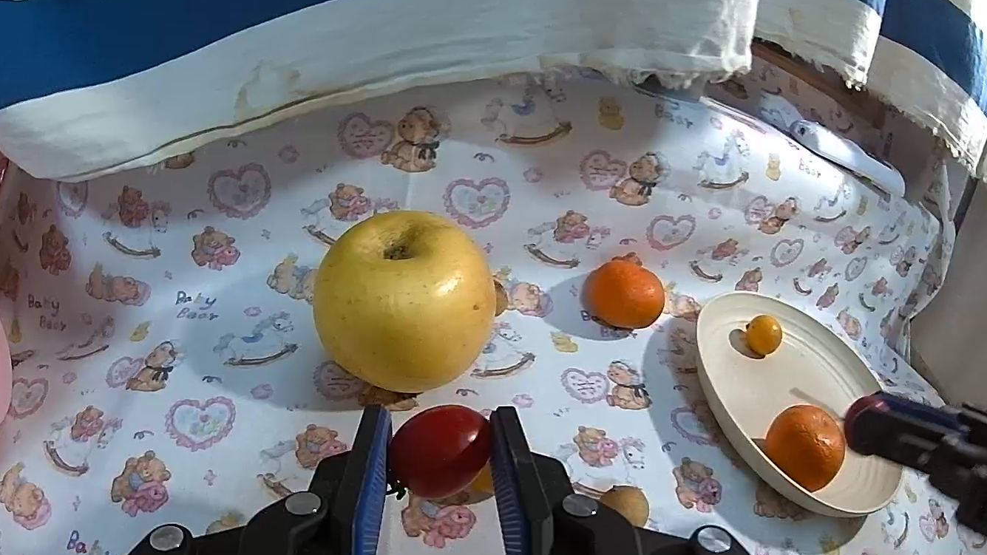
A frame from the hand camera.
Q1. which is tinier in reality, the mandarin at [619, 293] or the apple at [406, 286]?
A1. The mandarin

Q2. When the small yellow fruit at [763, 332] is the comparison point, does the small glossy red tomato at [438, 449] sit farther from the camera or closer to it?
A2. Closer

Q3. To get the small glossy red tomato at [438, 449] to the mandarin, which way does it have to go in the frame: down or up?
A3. Up

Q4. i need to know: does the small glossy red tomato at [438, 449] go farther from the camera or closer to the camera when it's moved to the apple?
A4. Farther

